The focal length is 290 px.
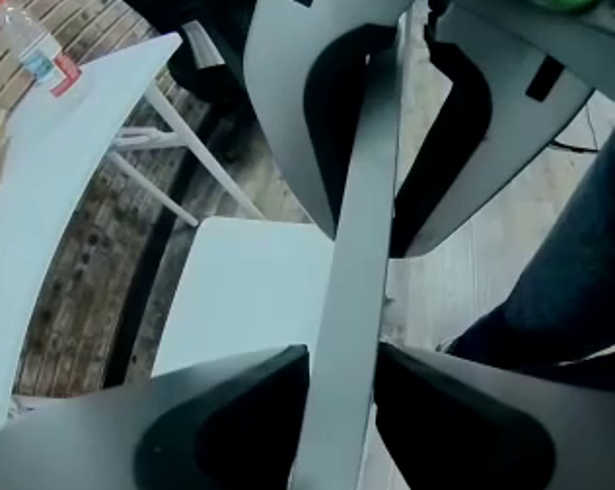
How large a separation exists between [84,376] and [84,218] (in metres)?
0.530

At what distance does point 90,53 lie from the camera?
0.710 m

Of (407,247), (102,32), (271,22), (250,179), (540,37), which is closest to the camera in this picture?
(540,37)

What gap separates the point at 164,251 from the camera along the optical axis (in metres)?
1.179

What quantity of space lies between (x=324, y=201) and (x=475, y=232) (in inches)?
35.83

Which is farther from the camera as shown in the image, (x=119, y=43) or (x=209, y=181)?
(x=209, y=181)

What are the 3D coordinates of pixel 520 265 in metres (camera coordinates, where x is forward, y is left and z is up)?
(0.795, -0.663, -0.082)

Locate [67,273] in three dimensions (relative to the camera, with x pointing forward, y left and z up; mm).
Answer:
(811, 755, -109)

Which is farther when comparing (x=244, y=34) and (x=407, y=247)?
(x=244, y=34)

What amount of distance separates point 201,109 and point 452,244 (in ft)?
4.145

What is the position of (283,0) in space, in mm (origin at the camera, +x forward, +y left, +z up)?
(81, 10, 84)

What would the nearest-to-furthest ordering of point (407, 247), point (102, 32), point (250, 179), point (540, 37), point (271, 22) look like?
point (540, 37)
point (271, 22)
point (407, 247)
point (102, 32)
point (250, 179)

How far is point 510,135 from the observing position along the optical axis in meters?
0.088

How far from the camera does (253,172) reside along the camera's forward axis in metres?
1.203

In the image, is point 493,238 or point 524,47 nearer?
point 524,47

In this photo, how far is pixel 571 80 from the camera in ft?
0.220

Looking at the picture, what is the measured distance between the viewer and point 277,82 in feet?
0.327

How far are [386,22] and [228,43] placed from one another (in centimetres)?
87.5

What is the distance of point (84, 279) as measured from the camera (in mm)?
873

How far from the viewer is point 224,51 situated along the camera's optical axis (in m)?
0.747

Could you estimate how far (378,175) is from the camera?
0.257 ft

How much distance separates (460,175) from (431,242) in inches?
1.33

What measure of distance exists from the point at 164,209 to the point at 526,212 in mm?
1376
